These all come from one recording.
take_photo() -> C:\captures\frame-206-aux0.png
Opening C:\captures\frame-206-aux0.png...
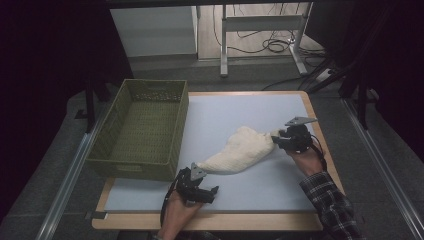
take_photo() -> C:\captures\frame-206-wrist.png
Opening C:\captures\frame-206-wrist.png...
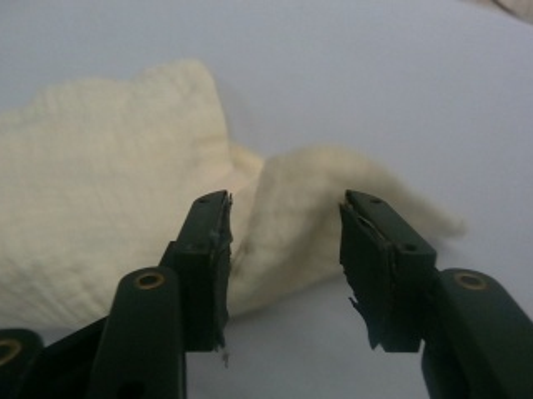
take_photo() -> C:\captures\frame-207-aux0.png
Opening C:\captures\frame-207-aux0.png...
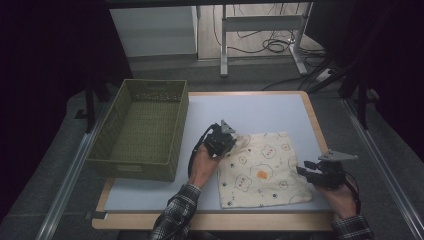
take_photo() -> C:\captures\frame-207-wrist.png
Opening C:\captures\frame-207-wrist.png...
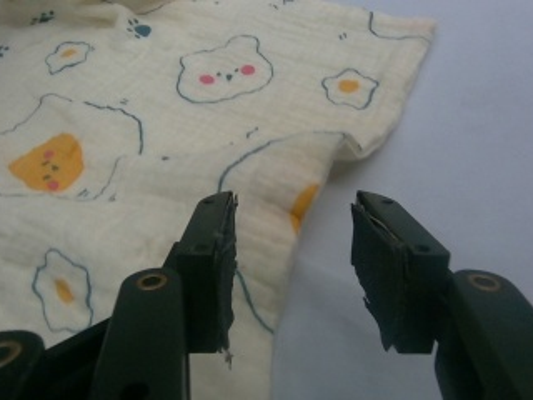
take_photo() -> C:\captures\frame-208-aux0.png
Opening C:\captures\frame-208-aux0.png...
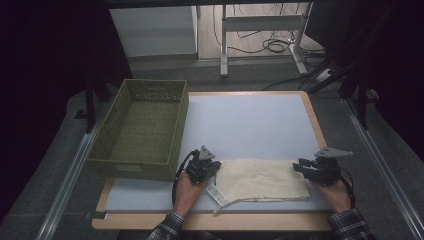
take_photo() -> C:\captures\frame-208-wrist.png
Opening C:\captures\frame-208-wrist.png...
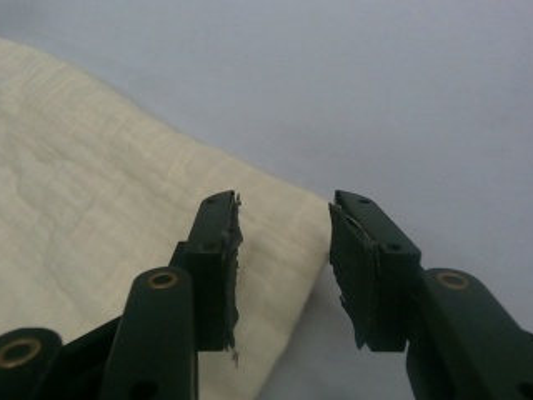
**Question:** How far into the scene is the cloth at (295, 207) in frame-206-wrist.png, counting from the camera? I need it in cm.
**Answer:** 12.0

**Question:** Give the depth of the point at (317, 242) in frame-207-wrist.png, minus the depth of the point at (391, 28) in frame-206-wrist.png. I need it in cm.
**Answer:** -11.5

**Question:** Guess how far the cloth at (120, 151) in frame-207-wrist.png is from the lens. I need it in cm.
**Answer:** 17.6

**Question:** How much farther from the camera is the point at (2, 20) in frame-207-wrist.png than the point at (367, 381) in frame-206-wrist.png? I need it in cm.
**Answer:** 10.8

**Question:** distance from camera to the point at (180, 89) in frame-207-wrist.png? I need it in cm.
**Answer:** 19.6

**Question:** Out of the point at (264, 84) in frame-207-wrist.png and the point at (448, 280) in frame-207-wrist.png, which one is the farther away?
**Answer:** point at (264, 84) in frame-207-wrist.png

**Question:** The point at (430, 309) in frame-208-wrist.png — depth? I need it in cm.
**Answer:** 6.7

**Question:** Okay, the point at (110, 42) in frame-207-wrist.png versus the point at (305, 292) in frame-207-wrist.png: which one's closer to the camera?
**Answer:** point at (305, 292) in frame-207-wrist.png

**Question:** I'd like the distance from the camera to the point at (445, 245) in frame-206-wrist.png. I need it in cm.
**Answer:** 17.1

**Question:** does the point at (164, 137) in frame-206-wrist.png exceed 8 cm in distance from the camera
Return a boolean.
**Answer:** True

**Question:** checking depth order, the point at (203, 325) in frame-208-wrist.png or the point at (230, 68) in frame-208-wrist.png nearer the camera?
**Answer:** point at (203, 325) in frame-208-wrist.png

